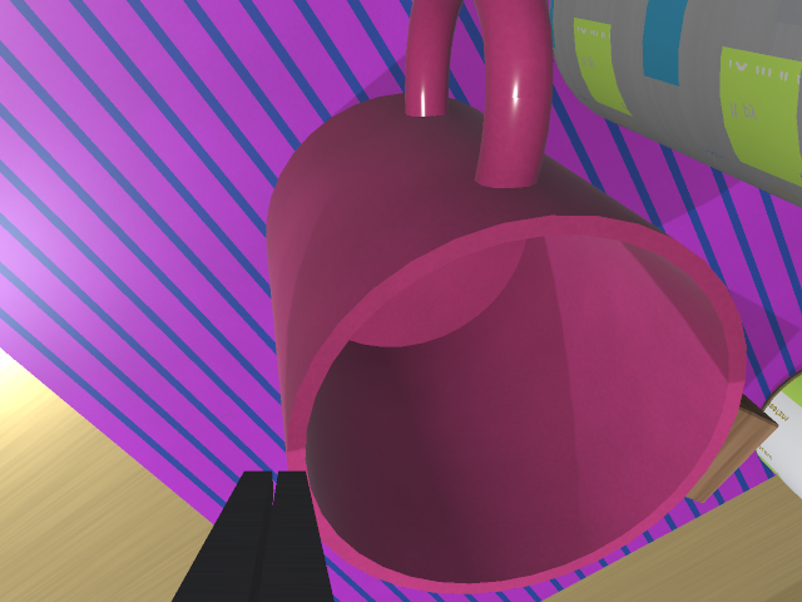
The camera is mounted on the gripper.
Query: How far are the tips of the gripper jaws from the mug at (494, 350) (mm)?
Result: The gap is 102 mm.
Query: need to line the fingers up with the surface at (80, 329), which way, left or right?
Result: The answer is left.
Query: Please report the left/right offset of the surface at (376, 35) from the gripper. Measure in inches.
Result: Looks like 0.7 in right.
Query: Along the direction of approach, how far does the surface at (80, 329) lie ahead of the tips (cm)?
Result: It's 8.7 cm.
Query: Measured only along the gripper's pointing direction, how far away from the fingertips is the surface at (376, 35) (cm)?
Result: 10.0 cm.
